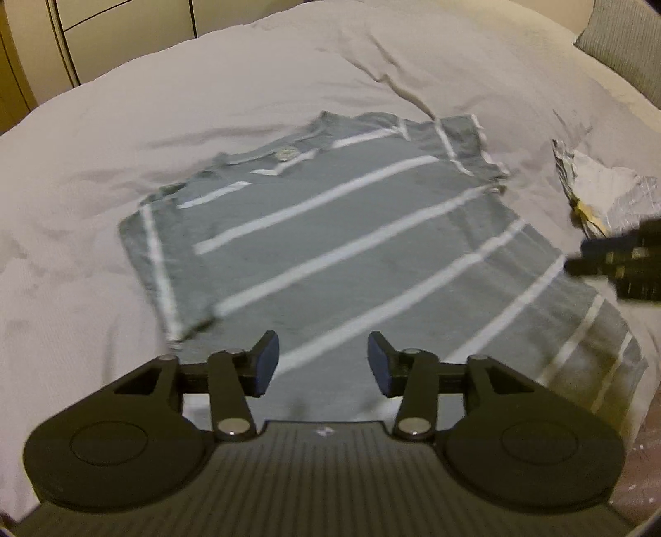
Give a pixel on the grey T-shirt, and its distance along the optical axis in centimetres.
(x=339, y=231), 32 cm
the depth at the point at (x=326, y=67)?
Around 53 cm
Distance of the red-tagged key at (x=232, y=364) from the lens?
No red-tagged key visible
